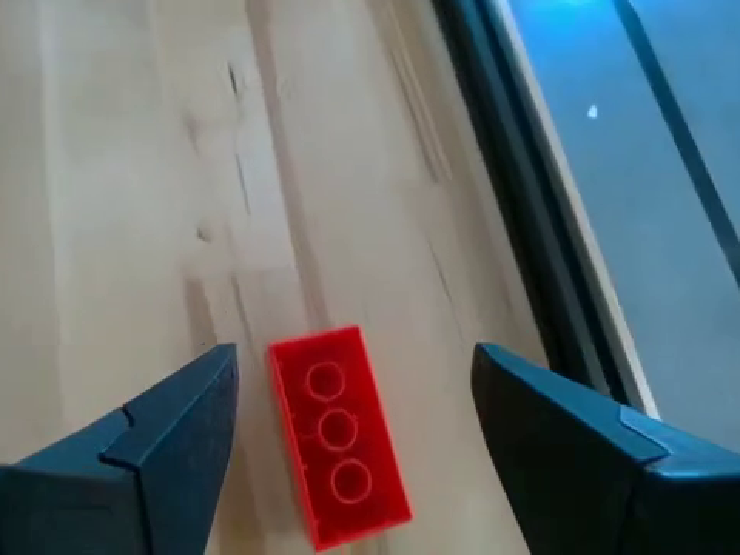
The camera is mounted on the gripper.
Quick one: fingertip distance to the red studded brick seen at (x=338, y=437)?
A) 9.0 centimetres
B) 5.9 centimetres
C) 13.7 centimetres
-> B
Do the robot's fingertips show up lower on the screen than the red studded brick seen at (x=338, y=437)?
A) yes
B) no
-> B
